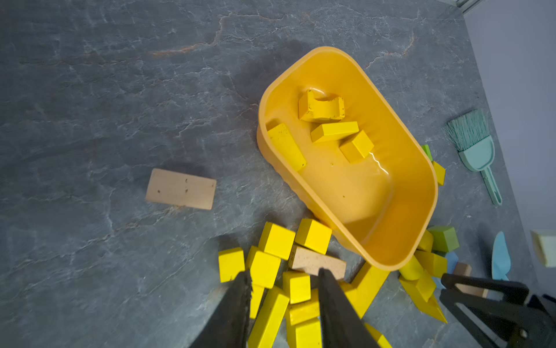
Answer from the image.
For the orange-yellow plastic tub @ (373, 198), the stationary target, which direction must the red-cross yellow block @ (230, 257) be moved horizontally in the image? Right.
How does the red-cross yellow block @ (230, 257) compare with the orange-yellow plastic tub @ (373, 198) in distance from the camera? Answer farther or closer. Closer.
the move from the yellow building block @ (313, 233) to the red-cross yellow block @ (230, 257) in camera left/right, up/down, forward/back? Left by 9.0 centimeters, down by 1.4 centimeters and back by 2.9 centimeters.
Does the yellow building block @ (313, 233) measure under 1.7 centimeters across? Answer yes or no. No.
Ignoring horizontal offset, is the orange-yellow plastic tub @ (373, 198) down or up from the red-cross yellow block @ (230, 257) in the frame? Up.
